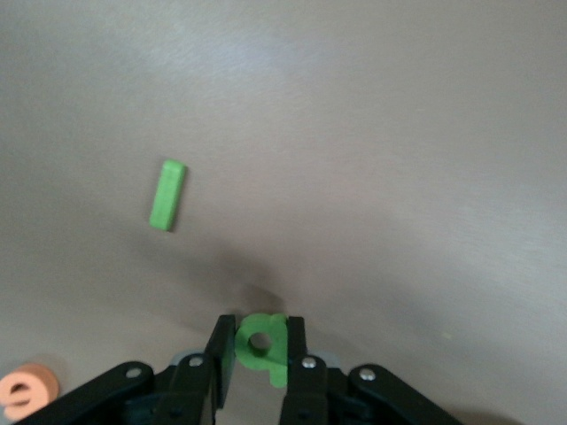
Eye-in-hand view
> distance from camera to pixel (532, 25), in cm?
15.1 centimeters
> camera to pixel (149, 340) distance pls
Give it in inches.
6.8 inches
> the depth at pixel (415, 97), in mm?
156 millimeters
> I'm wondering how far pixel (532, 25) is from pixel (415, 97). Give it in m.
0.059 meters
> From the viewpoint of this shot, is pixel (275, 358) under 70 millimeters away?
No
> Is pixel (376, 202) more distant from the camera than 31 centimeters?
No
